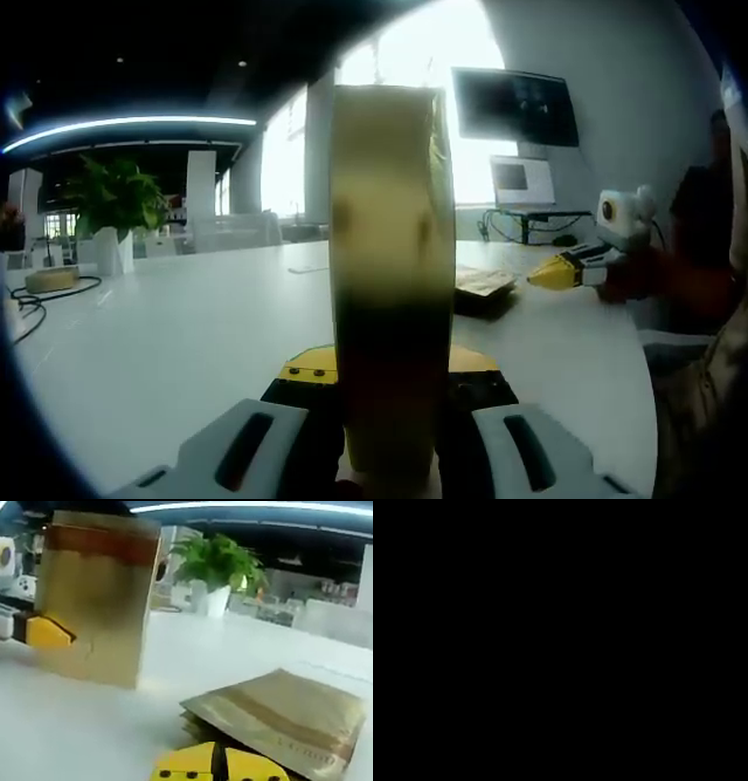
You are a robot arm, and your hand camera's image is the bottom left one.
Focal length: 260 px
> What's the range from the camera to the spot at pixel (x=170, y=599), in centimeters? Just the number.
107.5
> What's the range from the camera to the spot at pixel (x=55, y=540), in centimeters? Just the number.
22.6
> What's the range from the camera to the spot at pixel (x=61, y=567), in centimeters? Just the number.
23.4
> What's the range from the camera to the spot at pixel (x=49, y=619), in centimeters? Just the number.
24.6
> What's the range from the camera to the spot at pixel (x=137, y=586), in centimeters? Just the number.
24.1
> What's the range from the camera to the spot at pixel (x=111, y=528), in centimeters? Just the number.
22.6
